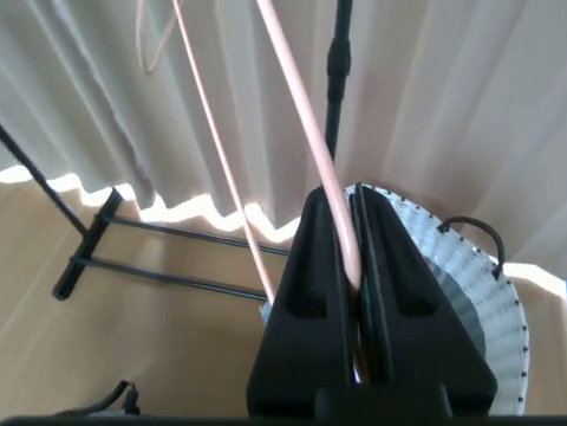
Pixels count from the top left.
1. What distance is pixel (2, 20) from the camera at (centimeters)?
76.4 centimeters.
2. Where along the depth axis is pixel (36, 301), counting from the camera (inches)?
45.7 inches.
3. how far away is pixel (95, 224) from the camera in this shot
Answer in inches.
49.7 inches.
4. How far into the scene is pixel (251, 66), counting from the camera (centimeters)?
78.6 centimeters.
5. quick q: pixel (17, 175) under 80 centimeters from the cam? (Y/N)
N.
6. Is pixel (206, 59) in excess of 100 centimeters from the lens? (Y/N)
N.
